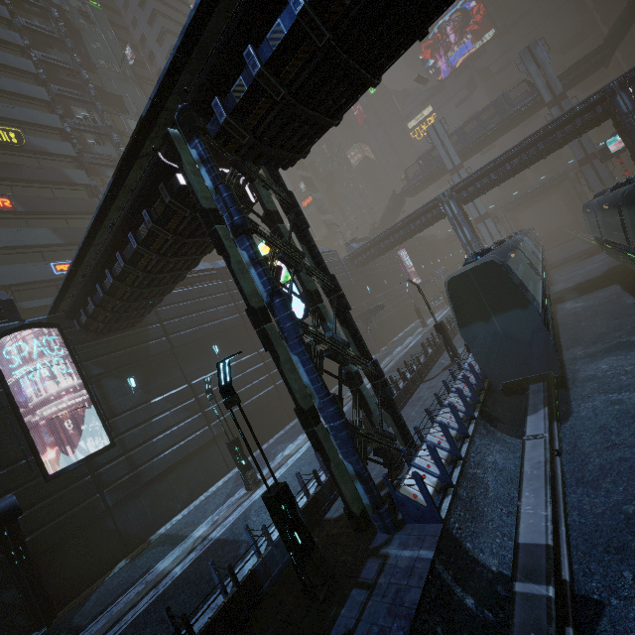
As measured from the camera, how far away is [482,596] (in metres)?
6.22

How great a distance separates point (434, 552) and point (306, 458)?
9.36 metres

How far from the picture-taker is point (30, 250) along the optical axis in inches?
976

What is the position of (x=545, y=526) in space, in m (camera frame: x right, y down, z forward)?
(4.66, 4.28, 6.50)

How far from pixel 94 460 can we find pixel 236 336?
36.3ft

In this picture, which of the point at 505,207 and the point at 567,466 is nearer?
the point at 567,466

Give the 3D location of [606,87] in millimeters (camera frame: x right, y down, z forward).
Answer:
(22033, -17498, 24188)

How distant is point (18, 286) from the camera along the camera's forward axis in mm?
23375

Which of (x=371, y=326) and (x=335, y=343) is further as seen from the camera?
(x=371, y=326)

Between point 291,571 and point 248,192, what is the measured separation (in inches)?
450

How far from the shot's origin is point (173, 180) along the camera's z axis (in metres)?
9.12

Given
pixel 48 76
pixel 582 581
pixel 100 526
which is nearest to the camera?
pixel 582 581

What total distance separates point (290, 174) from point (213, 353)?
212ft

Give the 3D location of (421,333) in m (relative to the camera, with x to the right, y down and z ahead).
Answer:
(11.28, 1.78, 34.53)

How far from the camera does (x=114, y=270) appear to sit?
40.8 ft

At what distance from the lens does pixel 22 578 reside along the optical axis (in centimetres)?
1180

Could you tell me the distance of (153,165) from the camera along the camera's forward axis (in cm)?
906

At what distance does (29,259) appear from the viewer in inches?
965

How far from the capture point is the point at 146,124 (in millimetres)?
8281

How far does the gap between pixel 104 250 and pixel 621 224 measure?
29286 mm

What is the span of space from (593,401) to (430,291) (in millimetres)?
48188

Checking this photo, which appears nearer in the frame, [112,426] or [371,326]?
[112,426]

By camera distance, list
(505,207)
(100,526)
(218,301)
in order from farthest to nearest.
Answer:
1. (505,207)
2. (218,301)
3. (100,526)
